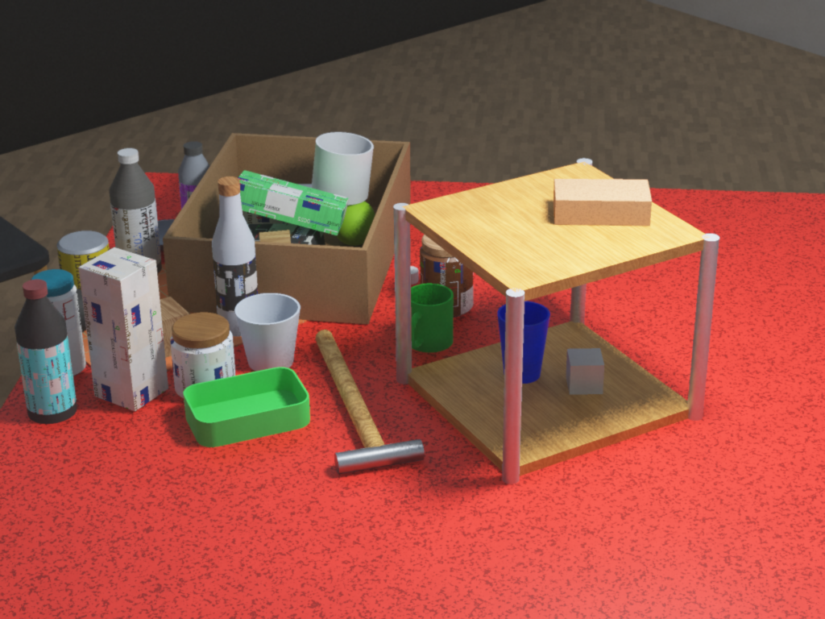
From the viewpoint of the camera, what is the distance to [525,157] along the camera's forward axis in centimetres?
490.5

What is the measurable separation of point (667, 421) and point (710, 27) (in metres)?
4.198

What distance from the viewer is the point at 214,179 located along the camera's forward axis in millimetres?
2502

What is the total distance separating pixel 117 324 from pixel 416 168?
287.3 centimetres

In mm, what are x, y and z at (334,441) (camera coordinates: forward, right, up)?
(2027, -100, -170)

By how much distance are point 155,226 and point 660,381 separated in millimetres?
813

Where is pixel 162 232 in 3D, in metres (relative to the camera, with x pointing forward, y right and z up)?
(2.552, -0.406, 0.125)

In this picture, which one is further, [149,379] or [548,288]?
[149,379]

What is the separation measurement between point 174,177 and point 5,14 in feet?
7.525

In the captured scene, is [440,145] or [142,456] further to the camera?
[440,145]

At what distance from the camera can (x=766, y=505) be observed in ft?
6.217

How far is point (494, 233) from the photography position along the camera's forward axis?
1.960 m

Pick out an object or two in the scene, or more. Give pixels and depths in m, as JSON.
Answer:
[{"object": "box", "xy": [292, 202], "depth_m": 2.358}, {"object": "tray", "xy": [246, 406], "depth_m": 2.097}]

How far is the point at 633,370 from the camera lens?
2.145 metres

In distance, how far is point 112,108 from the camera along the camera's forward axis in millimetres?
5167

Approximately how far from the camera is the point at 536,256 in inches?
74.88

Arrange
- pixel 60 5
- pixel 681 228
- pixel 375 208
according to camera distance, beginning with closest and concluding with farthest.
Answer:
pixel 681 228 < pixel 375 208 < pixel 60 5

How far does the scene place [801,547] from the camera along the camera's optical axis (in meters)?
1.822
